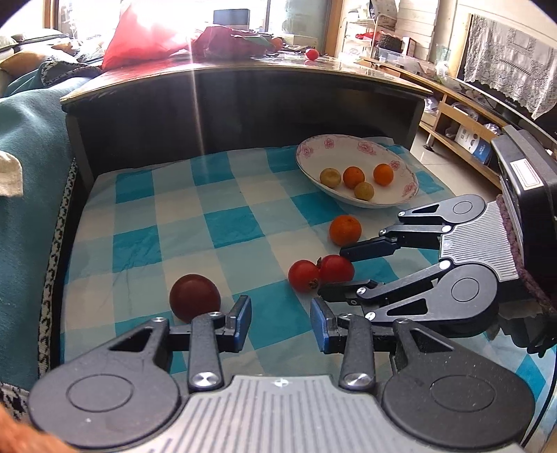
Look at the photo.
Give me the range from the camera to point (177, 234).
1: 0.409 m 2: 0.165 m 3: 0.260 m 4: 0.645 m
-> 3
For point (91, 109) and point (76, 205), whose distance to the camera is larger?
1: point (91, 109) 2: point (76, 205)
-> 2
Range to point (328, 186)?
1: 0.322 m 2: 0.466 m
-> 1
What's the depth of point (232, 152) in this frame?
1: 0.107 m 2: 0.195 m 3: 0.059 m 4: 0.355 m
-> 4
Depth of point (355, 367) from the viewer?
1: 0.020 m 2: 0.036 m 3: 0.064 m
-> 3
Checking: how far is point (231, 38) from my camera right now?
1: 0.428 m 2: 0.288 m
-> 2
